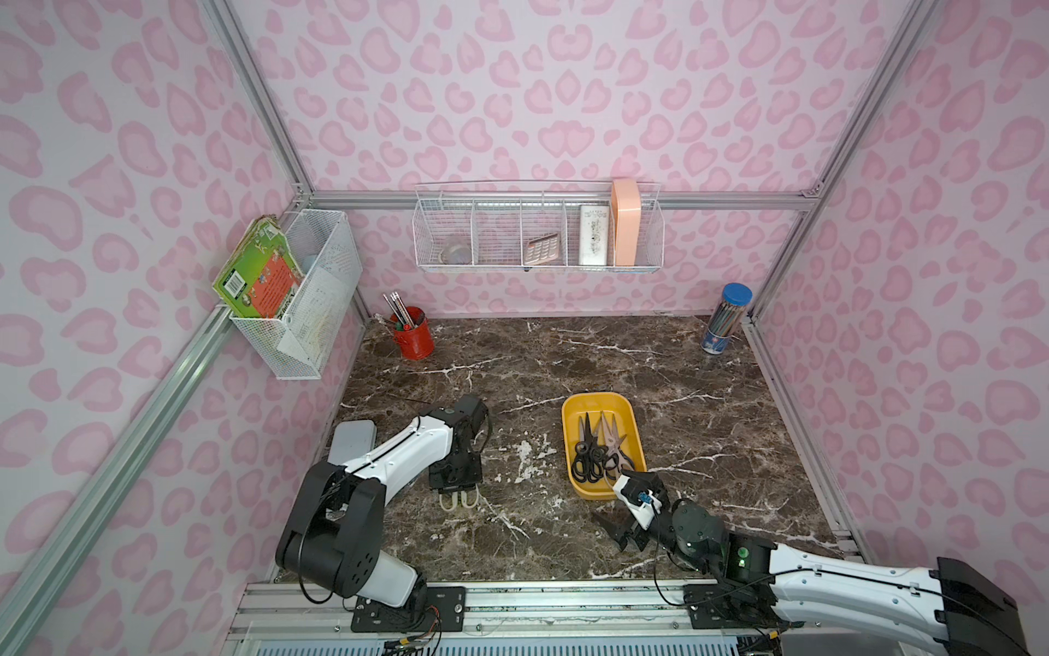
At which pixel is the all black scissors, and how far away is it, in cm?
(590, 455), 91.6 cm
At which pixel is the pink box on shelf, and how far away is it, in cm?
(626, 208), 83.0 cm
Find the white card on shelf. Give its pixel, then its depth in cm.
(594, 219), 93.2 cm
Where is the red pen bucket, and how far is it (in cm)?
(417, 343), 115.2 cm
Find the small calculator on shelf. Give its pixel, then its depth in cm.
(542, 249), 96.2 cm
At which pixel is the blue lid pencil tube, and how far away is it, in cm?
(736, 296), 100.1 cm
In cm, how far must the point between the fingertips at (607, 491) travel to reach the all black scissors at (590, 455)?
14.4
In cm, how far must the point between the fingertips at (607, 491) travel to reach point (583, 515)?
12.3
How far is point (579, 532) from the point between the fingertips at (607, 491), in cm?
13.3
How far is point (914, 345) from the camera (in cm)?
76.3
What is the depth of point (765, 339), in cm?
123.2
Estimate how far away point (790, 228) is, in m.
1.052
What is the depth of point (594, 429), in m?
0.981
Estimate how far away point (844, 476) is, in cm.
93.8
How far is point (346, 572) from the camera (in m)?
0.432
